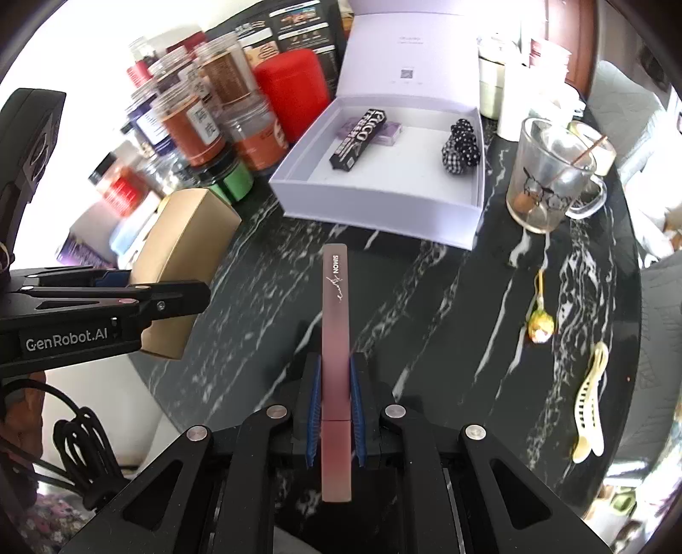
Looking at this photo, what's the depth of the point at (443, 262)?
~24.3 cm.
i need the depth for the point at (452, 379)
~19.6 cm.
Quick one: depth of the point at (134, 229)?
~33.3 cm.
How far from the camera would you say the point at (261, 452) is?
~5.6 cm.
Is the point at (256, 409) or is the point at (339, 290) the farther one from the camera?
The point at (256, 409).
Estimate depth: the point at (518, 446).
~15.4 cm.
